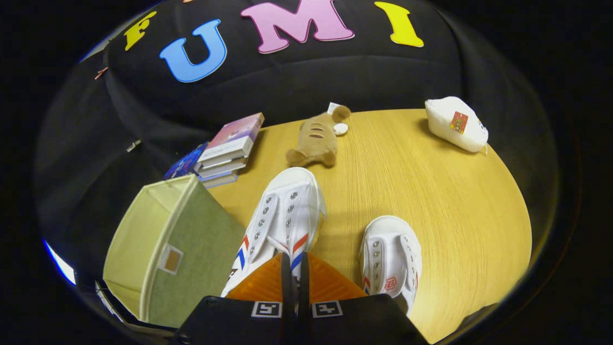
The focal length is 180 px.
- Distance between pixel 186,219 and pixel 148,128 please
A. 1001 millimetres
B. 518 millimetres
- A. 1001 millimetres
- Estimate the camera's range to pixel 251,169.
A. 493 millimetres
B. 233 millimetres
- A. 493 millimetres
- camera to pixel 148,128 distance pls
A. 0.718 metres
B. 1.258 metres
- A. 0.718 metres
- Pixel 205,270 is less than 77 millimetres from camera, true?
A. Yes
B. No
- B. No
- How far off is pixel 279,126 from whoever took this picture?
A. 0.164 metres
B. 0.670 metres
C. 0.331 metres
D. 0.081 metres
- B. 0.670 metres
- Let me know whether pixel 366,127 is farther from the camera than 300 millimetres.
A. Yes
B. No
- A. Yes
